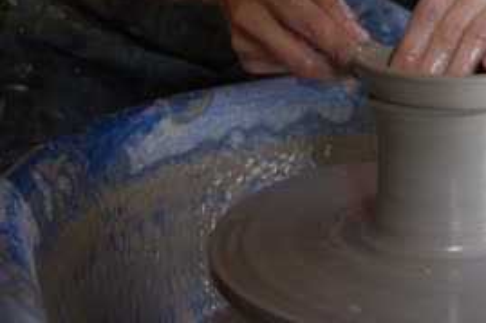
Query: Depth estimate for the rim of clay pot at (439,85), please.
Result: Depth: 0.923 meters.
Query: How far from the rim of clay pot at (439,85) is the wet clay cylinder at (443,159)?
Result: Around 0.060 meters.
